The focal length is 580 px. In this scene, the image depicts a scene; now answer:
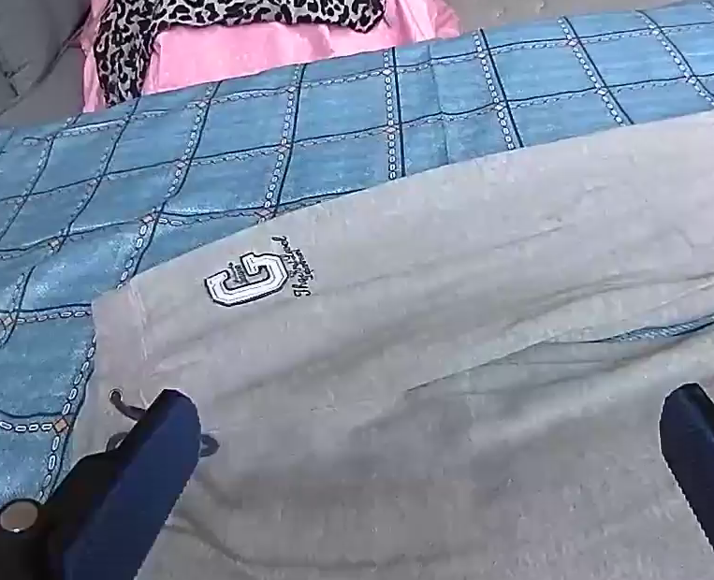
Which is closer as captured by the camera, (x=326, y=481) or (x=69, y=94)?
(x=326, y=481)

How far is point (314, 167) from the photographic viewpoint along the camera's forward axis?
609 mm

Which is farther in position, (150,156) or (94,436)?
(150,156)

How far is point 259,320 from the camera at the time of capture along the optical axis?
0.430m

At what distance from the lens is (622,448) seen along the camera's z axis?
0.923 ft

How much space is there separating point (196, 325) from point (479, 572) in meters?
0.276

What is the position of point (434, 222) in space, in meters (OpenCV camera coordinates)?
(0.066, -0.057, 0.482)

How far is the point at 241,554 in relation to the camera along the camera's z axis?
0.293 meters

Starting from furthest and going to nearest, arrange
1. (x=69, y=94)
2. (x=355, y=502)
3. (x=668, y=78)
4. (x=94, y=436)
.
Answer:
(x=69, y=94) > (x=668, y=78) > (x=94, y=436) > (x=355, y=502)

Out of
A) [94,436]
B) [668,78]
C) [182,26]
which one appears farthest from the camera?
[182,26]

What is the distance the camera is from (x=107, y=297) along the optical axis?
46.0 cm

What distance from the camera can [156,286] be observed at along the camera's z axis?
1.544 ft

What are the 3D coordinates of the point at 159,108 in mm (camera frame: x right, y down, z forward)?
(-291, -251, 766)

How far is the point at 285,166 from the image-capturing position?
62.4 cm

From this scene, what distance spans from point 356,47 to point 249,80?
38.2 centimetres

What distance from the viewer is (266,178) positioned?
0.612 metres

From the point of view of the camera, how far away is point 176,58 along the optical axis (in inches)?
40.72

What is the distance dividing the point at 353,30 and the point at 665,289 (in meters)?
0.891

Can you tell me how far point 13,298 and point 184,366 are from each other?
259 millimetres

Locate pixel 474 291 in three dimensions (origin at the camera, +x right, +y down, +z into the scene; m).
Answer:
(0.086, 0.001, 0.415)

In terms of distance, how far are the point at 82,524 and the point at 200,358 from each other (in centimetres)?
33.9

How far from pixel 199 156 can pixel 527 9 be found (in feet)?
3.708
